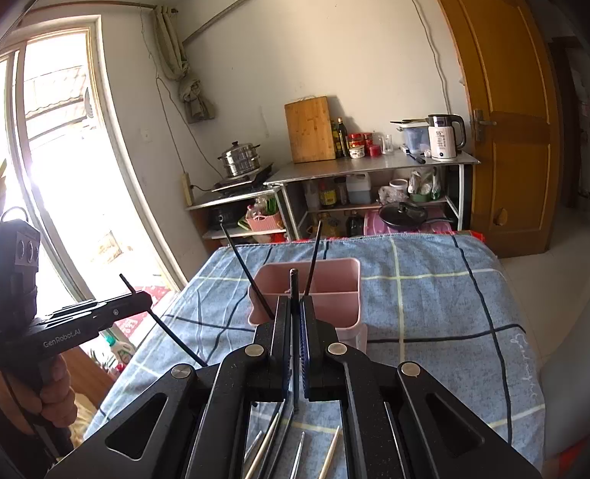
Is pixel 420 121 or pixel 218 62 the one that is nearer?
pixel 420 121

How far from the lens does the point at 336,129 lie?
1.43 metres

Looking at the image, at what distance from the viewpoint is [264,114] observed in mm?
1544

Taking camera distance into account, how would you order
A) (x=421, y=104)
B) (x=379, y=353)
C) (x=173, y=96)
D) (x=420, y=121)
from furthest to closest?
(x=173, y=96) > (x=421, y=104) > (x=420, y=121) > (x=379, y=353)

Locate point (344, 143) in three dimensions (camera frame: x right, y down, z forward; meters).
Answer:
(0.331, -0.638, 1.454)

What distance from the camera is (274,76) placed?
4.494 ft

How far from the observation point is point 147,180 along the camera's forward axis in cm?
124.9

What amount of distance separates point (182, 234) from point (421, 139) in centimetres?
166.5

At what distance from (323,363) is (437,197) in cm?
160.0

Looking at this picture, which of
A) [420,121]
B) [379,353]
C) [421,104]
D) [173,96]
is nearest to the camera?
[379,353]

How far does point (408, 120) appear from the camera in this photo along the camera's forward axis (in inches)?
44.35

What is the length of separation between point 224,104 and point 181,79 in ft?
1.45

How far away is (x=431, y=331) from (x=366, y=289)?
161 mm

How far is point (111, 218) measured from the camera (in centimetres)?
285.3

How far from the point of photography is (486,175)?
3.216 ft

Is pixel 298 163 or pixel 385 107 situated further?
pixel 298 163

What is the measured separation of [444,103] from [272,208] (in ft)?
4.49

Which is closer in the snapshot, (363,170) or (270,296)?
(270,296)

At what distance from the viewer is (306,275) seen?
1.117 feet

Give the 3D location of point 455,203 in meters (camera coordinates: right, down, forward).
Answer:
(0.980, -0.226, 1.187)

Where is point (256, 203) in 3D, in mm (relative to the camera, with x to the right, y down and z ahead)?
(-247, -232, 1501)

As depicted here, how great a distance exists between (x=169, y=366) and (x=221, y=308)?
18.0cm

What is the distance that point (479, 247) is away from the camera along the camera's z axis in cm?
42.7
